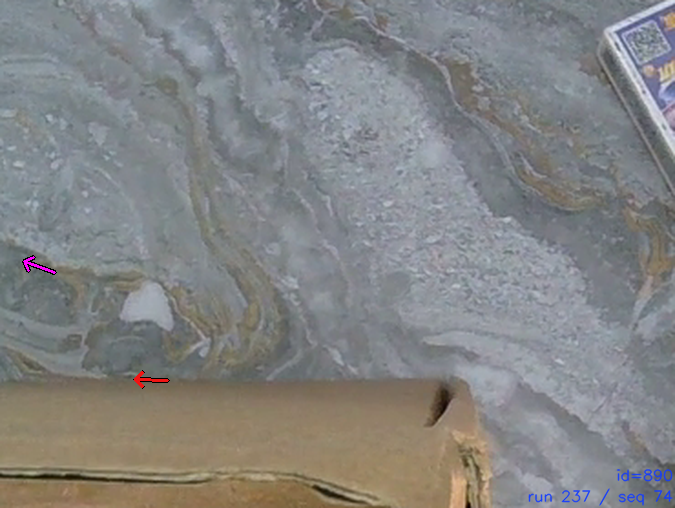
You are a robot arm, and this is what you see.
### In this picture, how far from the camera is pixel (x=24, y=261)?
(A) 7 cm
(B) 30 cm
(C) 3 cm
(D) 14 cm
(B)

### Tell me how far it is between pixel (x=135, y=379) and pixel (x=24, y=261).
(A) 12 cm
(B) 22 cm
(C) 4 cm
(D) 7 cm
(D)

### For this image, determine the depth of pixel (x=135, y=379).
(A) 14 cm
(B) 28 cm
(B)

